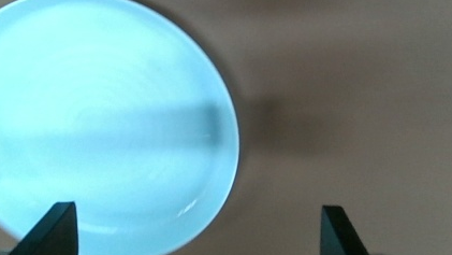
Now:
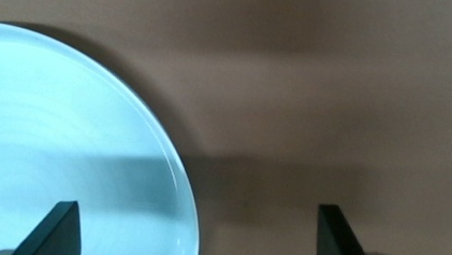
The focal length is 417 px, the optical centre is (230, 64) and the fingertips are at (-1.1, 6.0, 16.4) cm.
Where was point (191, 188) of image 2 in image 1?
[237, 123]
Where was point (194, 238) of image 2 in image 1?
[234, 160]
